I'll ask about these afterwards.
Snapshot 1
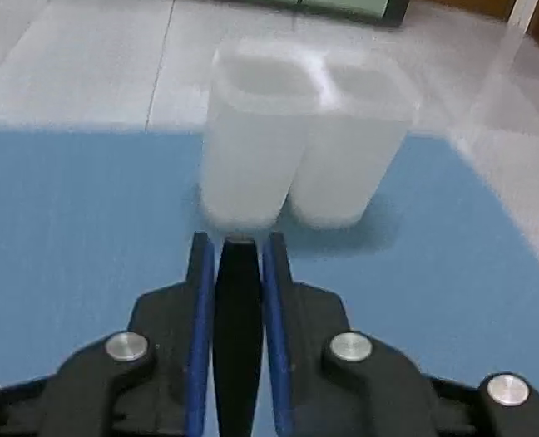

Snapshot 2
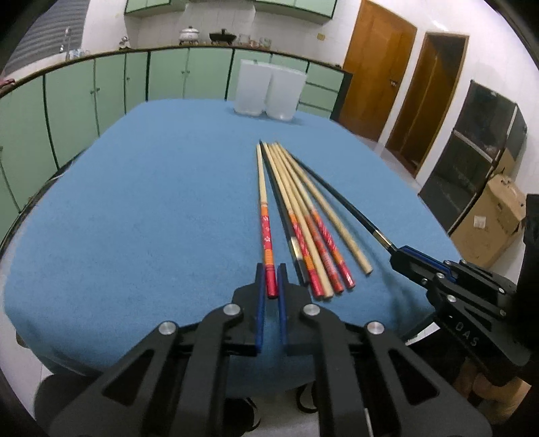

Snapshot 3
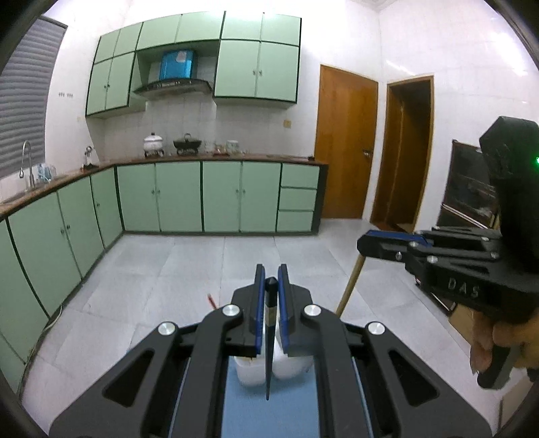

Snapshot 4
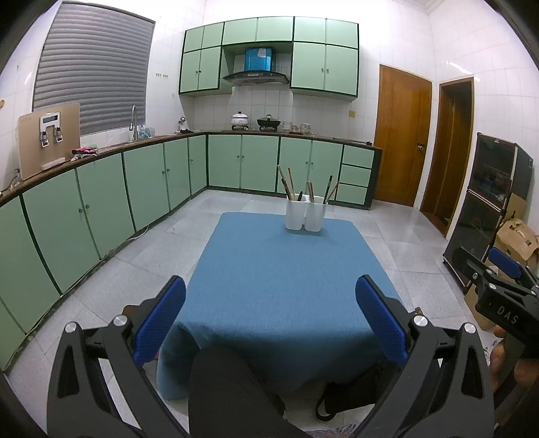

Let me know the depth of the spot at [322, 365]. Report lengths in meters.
0.410 m
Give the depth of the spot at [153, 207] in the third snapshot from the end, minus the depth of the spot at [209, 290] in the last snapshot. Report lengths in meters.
-0.325 m
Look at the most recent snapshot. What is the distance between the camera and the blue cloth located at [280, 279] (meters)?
0.551 m
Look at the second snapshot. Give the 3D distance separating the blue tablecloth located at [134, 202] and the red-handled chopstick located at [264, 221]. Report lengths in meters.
0.127 m
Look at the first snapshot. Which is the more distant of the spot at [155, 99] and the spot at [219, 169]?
the spot at [155, 99]
